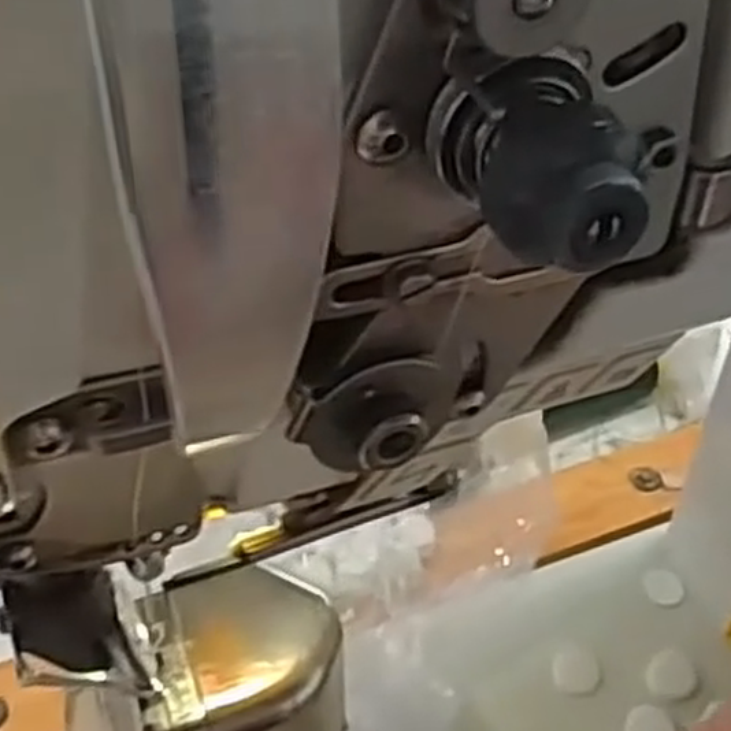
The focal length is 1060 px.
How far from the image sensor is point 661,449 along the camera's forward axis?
1.937 feet

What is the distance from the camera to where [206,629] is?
0.988 ft

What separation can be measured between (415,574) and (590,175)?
399mm

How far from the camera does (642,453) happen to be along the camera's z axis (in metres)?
0.592

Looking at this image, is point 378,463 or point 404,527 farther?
point 404,527

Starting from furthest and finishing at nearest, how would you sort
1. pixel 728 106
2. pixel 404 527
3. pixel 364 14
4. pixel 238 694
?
pixel 404 527 > pixel 238 694 > pixel 728 106 > pixel 364 14

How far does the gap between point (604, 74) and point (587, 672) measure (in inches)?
15.02

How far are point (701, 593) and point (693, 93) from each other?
0.391 meters

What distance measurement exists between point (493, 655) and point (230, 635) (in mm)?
219

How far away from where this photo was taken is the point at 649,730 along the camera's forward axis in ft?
1.503

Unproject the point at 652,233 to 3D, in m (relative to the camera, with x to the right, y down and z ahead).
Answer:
(0.051, -0.023, 0.183)

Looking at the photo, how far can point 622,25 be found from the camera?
15.0 cm

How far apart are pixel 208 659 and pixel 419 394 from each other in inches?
5.70

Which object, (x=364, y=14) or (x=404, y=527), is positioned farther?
(x=404, y=527)

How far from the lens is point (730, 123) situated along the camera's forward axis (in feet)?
0.571

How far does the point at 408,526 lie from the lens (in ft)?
1.728

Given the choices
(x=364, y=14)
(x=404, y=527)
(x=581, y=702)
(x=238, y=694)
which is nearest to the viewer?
(x=364, y=14)

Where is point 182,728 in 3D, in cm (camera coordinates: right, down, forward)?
(-4.7, 9.3, 28.3)

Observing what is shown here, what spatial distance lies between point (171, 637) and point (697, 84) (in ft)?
0.680

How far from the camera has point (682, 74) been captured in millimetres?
161

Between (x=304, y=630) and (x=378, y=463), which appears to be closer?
(x=378, y=463)

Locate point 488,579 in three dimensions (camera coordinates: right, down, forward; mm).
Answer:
(60, 103, 515)

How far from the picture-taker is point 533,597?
51.0cm
